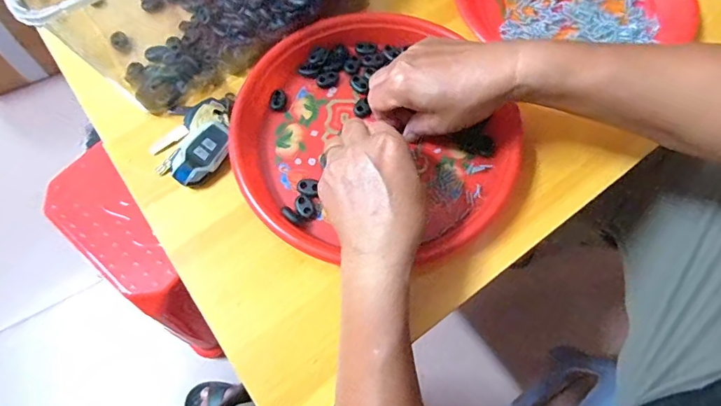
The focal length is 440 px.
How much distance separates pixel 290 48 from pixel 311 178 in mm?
128

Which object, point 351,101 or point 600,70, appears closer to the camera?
point 600,70

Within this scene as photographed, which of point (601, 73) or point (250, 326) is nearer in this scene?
point (601, 73)

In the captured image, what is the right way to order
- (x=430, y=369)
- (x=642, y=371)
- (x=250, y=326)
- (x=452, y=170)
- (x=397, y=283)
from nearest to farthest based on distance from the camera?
(x=397, y=283)
(x=250, y=326)
(x=452, y=170)
(x=642, y=371)
(x=430, y=369)

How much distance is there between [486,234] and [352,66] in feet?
0.65

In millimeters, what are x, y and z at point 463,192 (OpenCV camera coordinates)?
(87, -9, 371)

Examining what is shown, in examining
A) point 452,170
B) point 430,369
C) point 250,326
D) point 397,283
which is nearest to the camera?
point 397,283

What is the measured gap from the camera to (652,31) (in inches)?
17.01

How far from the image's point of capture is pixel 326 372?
318mm

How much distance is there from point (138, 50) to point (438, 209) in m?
0.33

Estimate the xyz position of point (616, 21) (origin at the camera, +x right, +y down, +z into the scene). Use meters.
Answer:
(0.255, -0.181, 0.437)

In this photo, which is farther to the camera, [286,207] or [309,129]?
[309,129]

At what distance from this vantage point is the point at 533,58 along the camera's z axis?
0.981ft

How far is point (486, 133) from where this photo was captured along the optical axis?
384 mm

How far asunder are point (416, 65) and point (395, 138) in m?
0.06

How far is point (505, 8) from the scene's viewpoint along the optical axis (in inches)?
17.61

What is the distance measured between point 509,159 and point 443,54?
110mm

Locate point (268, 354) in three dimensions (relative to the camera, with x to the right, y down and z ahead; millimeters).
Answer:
(-67, 111, 321)

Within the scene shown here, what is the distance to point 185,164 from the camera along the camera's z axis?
1.216 ft

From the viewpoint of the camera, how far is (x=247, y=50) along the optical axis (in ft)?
1.34

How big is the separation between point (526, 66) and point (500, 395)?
2.110 feet

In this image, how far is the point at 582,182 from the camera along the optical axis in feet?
1.25

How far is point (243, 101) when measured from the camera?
15.22 inches
